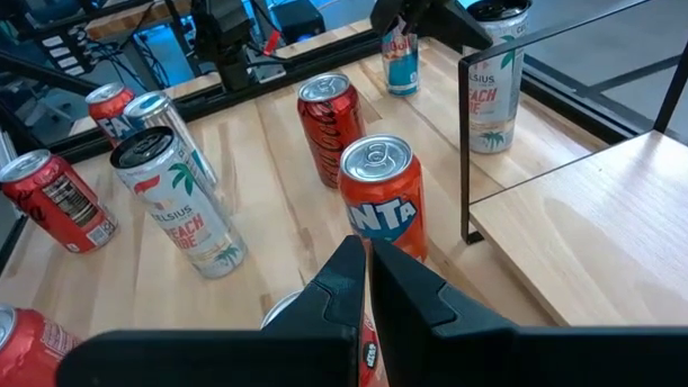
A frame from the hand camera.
What distance is the spot at [246, 114] from the camera at? No need to be exact.
0.62 meters
Is the spot at [189, 167] less than 0.1 meters away from where the picture was taken? Write 1 for yes and 0 for no.
0
Tell me which of the spot at [456, 295] and the spot at [426, 191] is more distant from the lens.
the spot at [426, 191]
Pick the nearer of the spot at [637, 113] and the spot at [642, 17].
the spot at [637, 113]
How far from the camera would you say the spot at [295, 17] is? No need to be exact.
2.10 meters
What is the true 3D distance from the spot at [637, 113] to the spot at [246, 114]? No need to be exact.
1.77 meters
